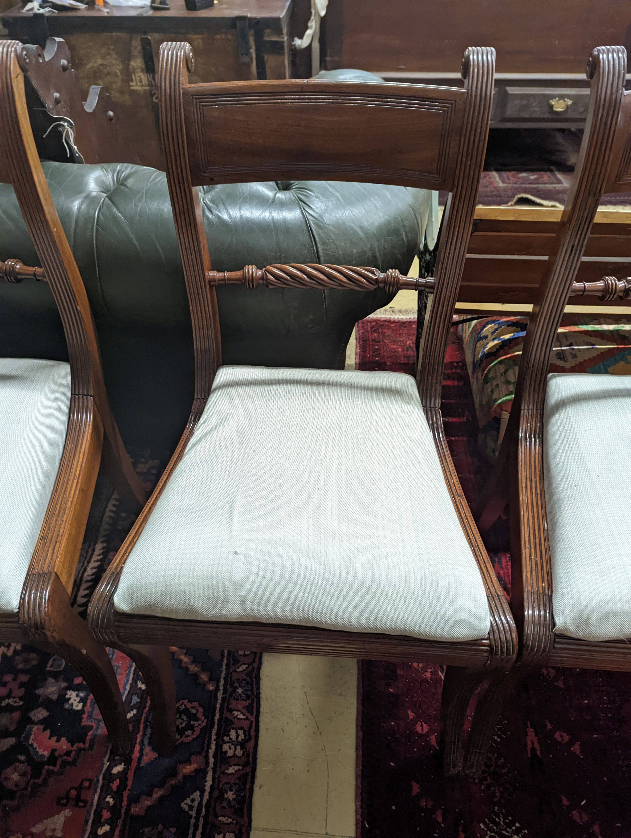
please estimate depth for the chair back rail @ column 323, row 153
Answer in cm. Format: JSON
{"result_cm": 95.4}
What's the range from the camera to the pale green seat cushion @ column 310, row 515 in cm? Format: JSON
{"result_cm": 88.5}
For this image, determine the depth of the wooden panel @ column 323, row 133. Answer in cm. Format: JSON
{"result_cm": 93.7}
How far from the camera would you say the mahogany dining chair @ column 314, row 445 is in cm? Format: JSON
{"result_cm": 98.4}
From where this photo was taken, how far away is the spot at pixel column 1, row 608 in cm? Format: JSON
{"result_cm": 87.2}
Distance of the spot at pixel column 264, row 442 from the lens in cm? Format: JSON
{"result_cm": 98.2}
Work out how far the spot at pixel column 226, row 140 is from the camera's viewpoint. Answer in cm. Format: JSON
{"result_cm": 94.3}
